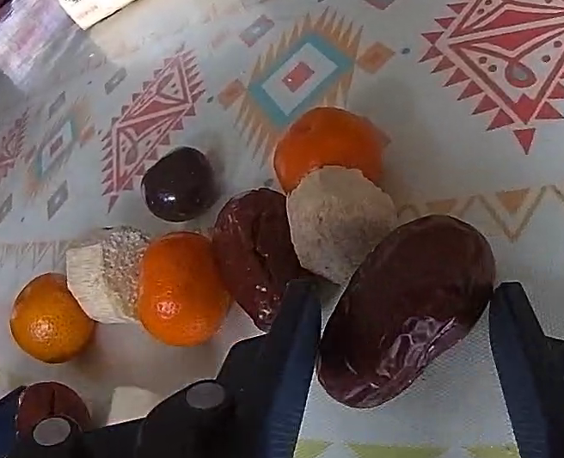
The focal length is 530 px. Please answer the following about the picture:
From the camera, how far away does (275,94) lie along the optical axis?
0.723 ft

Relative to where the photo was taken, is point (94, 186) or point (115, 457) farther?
point (94, 186)

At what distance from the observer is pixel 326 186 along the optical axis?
0.136 m

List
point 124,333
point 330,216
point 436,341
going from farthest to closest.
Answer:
1. point 124,333
2. point 330,216
3. point 436,341

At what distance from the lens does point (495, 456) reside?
0.109m

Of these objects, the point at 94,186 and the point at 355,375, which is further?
the point at 94,186

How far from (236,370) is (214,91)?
0.587ft

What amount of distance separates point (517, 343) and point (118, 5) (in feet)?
1.301

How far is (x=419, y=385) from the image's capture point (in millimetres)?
128

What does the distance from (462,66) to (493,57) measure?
11 millimetres

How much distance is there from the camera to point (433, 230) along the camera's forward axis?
0.115 meters

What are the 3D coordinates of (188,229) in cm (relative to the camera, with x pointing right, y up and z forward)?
(-3.7, -0.1, 20.6)

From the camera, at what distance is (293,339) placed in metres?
0.101

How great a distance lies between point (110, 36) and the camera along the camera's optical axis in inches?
14.70

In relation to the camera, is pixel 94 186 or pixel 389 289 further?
pixel 94 186

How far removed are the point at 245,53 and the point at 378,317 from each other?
0.593 feet

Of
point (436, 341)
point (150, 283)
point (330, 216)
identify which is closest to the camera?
point (436, 341)

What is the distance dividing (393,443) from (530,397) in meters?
0.053

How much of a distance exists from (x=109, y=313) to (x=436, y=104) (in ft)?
0.440

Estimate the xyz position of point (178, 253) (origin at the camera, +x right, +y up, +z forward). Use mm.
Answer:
(-31, -8, 153)

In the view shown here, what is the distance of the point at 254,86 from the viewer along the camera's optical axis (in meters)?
0.232

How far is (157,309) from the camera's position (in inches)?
6.00

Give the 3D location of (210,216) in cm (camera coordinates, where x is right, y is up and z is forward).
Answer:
(-2.8, 0.4, 20.2)
